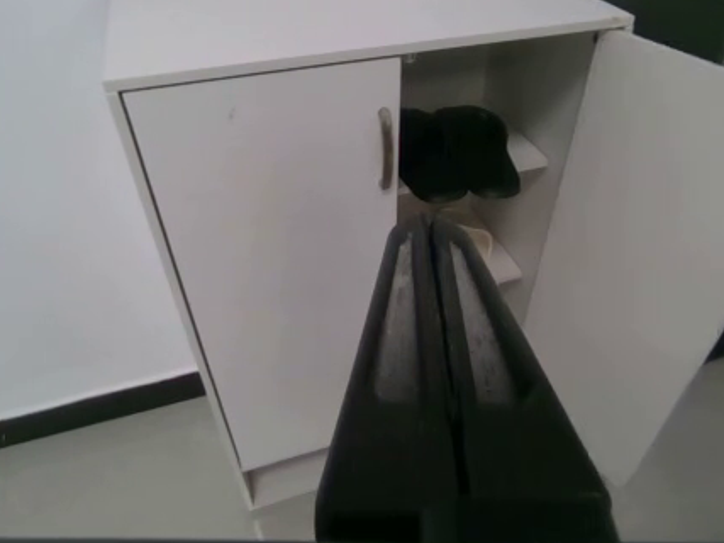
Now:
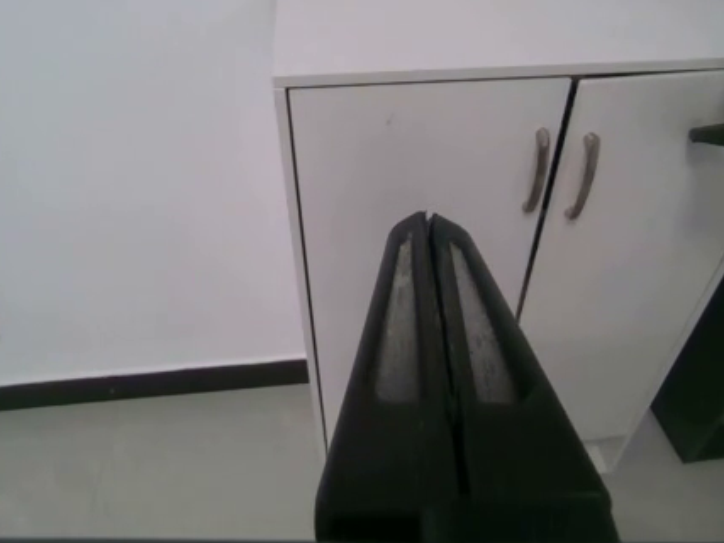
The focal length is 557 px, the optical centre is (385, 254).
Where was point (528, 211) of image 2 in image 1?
[385, 188]
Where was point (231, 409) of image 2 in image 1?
[138, 434]
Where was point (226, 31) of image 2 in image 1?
[65, 43]
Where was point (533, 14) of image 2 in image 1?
[366, 2]
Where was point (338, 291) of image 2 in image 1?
[214, 290]
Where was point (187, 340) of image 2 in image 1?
[79, 369]
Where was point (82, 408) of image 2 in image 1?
out of view
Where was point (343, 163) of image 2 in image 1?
[192, 162]
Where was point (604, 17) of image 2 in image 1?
[432, 1]
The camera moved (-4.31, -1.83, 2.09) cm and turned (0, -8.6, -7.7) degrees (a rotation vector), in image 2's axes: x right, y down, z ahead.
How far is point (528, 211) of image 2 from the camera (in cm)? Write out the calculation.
Same point in image 1: (385, 188)
Lens distortion: small
Corrected for the turn = (385, 188) rotated by (0, 8.6, 7.7) degrees = (478, 193)
Parallax in x = 478 - 528 = -50 px
Pixels from centre = 478 - 385 = 93 px
Depth = (focal length * move right - pixels from centre * move ahead) / parallax = (557 * (-4.31) - 93 * 2.09) / (-50) = (-2400.67 - 194.37) / (-50) = -2595.04 / (-50) = 51.9 cm
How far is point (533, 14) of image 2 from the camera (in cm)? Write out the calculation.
Same point in image 1: (366, 2)
Lens distortion: small
Corrected for the turn = (366, 2) rotated by (0, 8.6, 7.7) degrees = (484, 5)
Parallax in x = 484 - 533 = -49 px
Pixels from centre = 484 - 385 = 99 px
Depth = (focal length * move right - pixels from centre * move ahead) / parallax = (557 * (-4.31) - 99 * 2.09) / (-49) = (-2400.67 - 206.91) / (-49) = -2607.58 / (-49) = 53.2 cm
